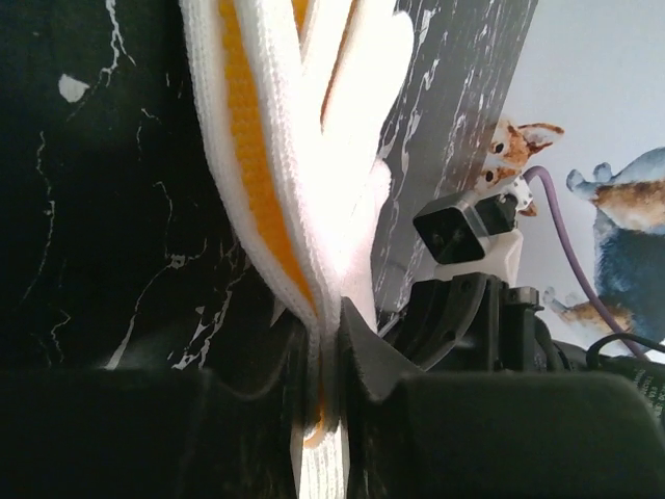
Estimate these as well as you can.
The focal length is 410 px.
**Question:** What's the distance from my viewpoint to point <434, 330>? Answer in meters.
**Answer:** Its depth is about 0.237 m.

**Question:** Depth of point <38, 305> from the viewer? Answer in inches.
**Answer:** The depth is 3.7 in.

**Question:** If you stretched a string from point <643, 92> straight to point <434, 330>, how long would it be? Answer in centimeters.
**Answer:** Approximately 57.1 cm.

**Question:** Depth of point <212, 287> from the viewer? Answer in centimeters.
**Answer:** Point <212, 287> sits about 14.8 cm away.

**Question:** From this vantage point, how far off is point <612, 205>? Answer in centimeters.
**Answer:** 60.7 cm or so.

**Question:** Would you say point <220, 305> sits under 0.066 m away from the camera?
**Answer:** No.

